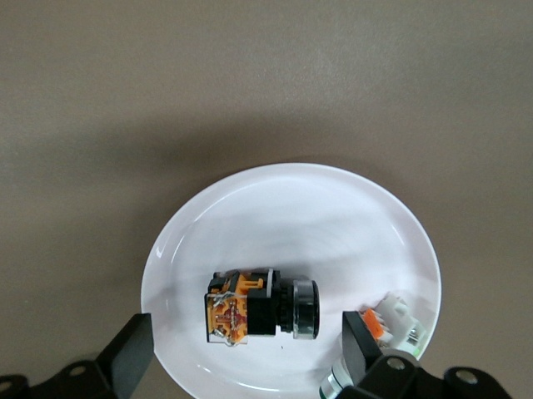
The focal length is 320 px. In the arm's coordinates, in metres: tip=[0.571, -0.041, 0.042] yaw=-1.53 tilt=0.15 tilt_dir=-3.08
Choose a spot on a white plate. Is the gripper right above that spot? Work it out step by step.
White plate: pixel (317, 222)
Where the gripper would land: (249, 290)
Gap right in the picture ≈ 0.041 m
Gap up in the picture ≈ 0.034 m
Picture right, in the arm's axes = (cos(yaw), sin(yaw)) = (cos(-1.53), sin(-1.53)) = (0.041, -0.999)
Picture up, in the arm's axes = (-sin(yaw), cos(yaw)) = (0.999, 0.041)
Move = gap right × picture right + gap up × picture up = 0.041 × (0.041, -0.999) + 0.034 × (0.999, 0.041) = (0.036, -0.040) m
Target = tip + move = (0.571, -0.041) + (0.036, -0.040) = (0.607, -0.081) m
Distance to move = √(0.036² + (-0.040)²) = 0.054 m
Lined up (within 0.02 m)? 0.054 ≥ 0.02, so no
